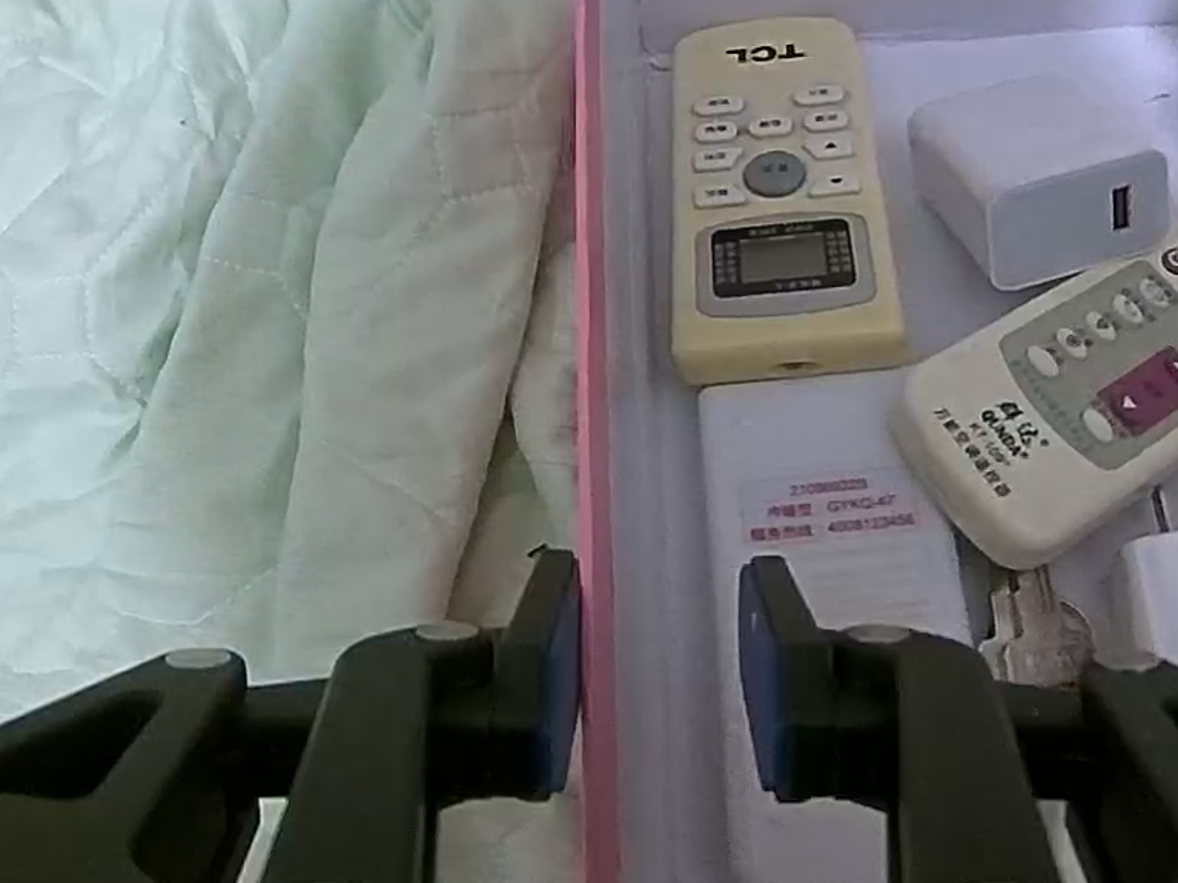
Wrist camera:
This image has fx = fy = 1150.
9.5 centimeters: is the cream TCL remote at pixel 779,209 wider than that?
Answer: No
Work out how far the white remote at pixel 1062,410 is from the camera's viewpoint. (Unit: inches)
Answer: 9.3 inches from the camera.
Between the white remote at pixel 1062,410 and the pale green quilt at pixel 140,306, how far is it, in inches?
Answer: It's about 9.7 inches.
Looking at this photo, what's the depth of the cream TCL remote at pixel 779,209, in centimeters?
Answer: I'd estimate 28.3 centimeters.
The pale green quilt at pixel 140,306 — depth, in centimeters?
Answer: 30.9 centimeters.
